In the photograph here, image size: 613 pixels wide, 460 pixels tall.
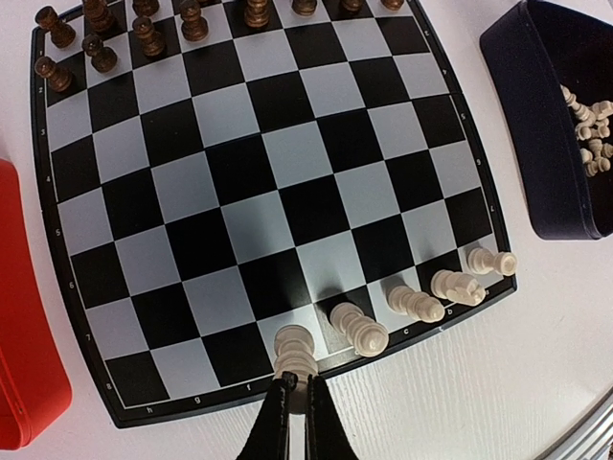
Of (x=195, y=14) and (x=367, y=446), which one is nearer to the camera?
(x=195, y=14)

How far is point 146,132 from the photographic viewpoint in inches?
6.44

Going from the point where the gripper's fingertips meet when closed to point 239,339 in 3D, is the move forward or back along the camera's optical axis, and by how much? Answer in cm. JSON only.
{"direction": "forward", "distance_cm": 7.3}

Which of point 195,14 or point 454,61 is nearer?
point 195,14

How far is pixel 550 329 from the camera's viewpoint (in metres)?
0.211

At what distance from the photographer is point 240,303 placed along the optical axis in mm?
167

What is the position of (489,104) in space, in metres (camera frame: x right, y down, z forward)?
(0.148, -0.092, 0.209)

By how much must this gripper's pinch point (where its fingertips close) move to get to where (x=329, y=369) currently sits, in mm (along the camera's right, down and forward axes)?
(18, 29, 79)

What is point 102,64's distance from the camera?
0.155 meters

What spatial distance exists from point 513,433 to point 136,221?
1.115 feet

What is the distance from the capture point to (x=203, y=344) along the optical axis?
0.163m

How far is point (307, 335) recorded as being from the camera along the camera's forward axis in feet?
0.444

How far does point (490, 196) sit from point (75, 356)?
293 millimetres

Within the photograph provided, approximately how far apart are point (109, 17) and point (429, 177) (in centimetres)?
22.6

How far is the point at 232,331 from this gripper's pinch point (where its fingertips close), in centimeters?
8.0

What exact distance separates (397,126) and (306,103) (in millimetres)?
55

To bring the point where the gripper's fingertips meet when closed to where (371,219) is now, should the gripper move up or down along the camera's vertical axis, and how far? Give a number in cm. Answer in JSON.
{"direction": "up", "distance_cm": 5.5}

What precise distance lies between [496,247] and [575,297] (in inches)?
5.27

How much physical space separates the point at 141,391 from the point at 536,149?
30.6cm

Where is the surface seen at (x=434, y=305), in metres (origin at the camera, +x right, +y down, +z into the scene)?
(0.062, 0.037, 0.137)

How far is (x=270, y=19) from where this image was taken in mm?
175

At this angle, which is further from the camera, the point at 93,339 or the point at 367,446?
the point at 367,446

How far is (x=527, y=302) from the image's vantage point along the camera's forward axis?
20.8 cm

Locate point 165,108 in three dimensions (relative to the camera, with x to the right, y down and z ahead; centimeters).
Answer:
(-7.4, -6.5, 16.5)

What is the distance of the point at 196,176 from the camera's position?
0.166 metres
